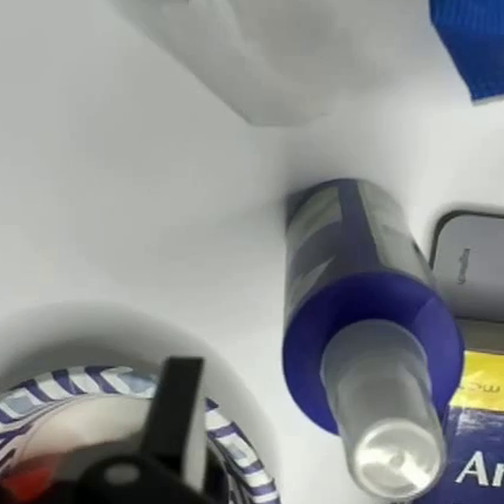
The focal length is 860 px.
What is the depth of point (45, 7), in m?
0.34
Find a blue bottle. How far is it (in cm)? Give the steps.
Location: (370, 324)
Edges: (284, 337), (462, 342)
Span in pixels = sqrt((462 - 284)^2 + (342 - 337)^2) = 178 px
Physical span: about 4.8 cm
Distance from the camera = focal length * physical span / span in pixels = 860 * 4.8 / 178 = 23.2 cm
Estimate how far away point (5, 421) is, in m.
0.36
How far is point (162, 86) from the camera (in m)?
0.35
